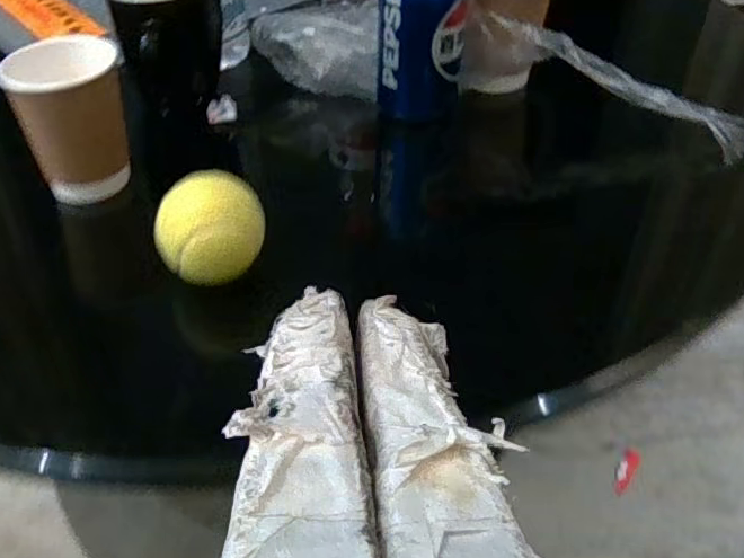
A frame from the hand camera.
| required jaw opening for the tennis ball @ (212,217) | 6.3 centimetres |
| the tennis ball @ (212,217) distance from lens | 40.9 centimetres |
